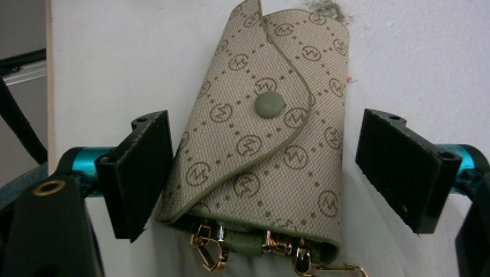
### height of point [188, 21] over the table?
0.0 cm

